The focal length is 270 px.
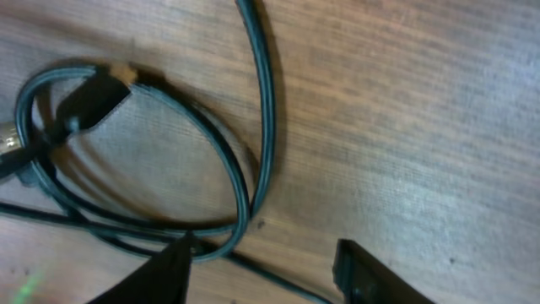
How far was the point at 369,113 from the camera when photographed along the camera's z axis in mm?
98

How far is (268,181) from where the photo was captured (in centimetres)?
12.0

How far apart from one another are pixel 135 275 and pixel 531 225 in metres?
0.154

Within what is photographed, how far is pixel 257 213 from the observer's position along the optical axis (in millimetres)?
136

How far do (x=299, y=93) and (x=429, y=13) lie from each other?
45 millimetres

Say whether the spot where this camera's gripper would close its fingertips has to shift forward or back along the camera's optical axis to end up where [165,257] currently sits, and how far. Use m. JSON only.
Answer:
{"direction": "back", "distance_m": 0.020}

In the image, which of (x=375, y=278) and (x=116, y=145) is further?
(x=116, y=145)

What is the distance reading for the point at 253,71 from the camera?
0.312 ft

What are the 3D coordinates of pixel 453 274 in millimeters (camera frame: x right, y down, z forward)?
(98, 64, 142)

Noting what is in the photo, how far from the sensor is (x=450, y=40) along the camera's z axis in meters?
0.081

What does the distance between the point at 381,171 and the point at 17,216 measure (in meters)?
0.212

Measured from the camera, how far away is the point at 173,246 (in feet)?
0.269

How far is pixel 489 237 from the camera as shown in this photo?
0.407 ft

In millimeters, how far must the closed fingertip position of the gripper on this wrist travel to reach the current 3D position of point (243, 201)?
36

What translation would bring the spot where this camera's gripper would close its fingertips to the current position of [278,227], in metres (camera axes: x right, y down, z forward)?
(0.006, 0.004, 0.045)

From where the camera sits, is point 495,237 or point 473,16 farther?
point 495,237

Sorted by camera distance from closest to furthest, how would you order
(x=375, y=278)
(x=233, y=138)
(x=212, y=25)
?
(x=375, y=278) → (x=212, y=25) → (x=233, y=138)

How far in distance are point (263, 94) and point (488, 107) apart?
7.6cm

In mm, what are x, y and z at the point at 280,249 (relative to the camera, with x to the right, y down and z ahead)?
(7, 54, 150)

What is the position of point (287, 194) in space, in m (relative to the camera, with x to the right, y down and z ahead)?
(0.009, 0.020, 0.126)

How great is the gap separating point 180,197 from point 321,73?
0.091 meters

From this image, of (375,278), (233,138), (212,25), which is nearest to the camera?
(375,278)

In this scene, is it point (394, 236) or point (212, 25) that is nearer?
point (212, 25)

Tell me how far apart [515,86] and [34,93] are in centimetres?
17.7

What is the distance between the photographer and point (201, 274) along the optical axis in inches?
6.97

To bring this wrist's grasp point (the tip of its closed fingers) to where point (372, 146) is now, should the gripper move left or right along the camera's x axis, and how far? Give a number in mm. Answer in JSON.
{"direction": "right", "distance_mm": 41}

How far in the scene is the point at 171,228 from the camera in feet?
0.504
